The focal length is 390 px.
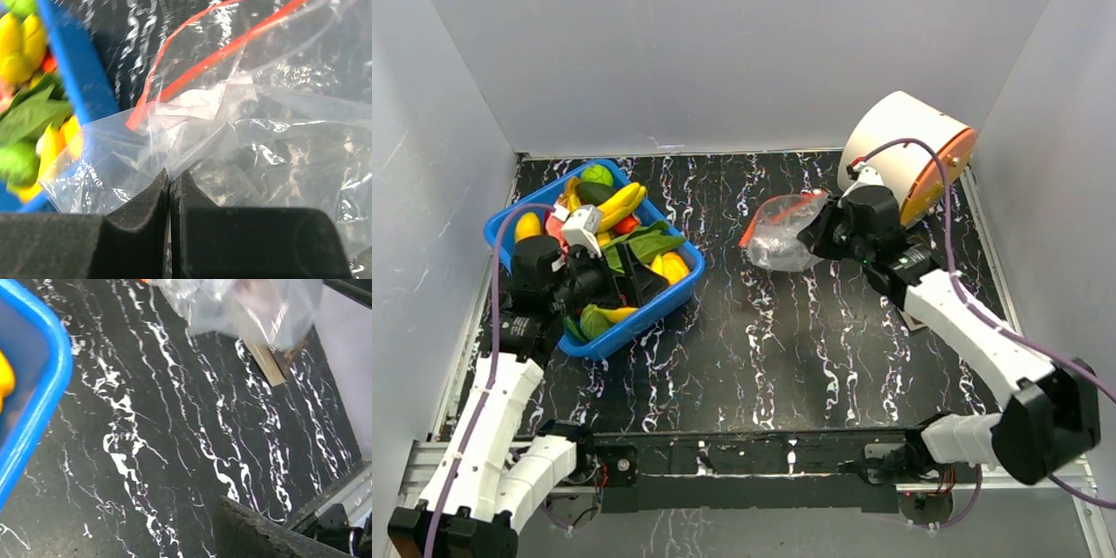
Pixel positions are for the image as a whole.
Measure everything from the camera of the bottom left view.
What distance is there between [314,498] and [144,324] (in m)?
0.391

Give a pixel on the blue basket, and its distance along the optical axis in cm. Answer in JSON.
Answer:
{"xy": [42, 368], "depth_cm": 25.5}

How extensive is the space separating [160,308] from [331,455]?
0.407m

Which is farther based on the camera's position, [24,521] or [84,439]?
[84,439]

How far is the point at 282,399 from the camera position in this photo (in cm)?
66.3

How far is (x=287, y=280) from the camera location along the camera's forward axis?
30.3 cm

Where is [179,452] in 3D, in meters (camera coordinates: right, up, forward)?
(-0.009, -0.042, 0.481)

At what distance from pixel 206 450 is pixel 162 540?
137 mm

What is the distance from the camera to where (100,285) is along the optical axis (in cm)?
45.8

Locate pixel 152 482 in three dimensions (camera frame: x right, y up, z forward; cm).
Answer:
(-3.8, -7.4, 44.1)

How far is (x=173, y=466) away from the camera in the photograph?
0.470 meters

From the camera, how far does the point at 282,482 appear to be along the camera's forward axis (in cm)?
61.3

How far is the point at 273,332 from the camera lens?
299 millimetres

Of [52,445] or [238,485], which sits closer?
[52,445]

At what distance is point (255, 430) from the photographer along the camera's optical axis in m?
0.596

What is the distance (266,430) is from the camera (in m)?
0.614

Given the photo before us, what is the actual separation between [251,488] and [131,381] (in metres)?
0.232
